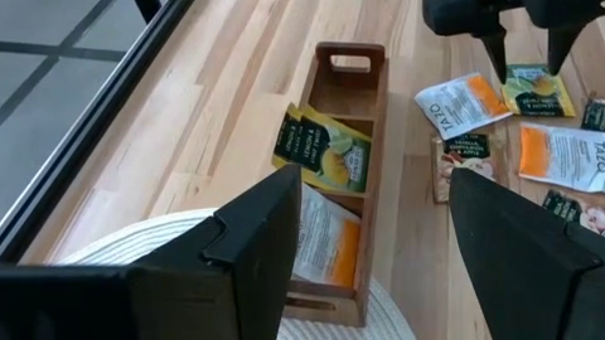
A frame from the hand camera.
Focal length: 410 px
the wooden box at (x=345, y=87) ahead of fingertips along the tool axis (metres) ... 0.327
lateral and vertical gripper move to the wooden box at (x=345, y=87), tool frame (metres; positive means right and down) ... [-0.012, 0.065]
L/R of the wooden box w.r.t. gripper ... left
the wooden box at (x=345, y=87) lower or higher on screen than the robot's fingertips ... higher
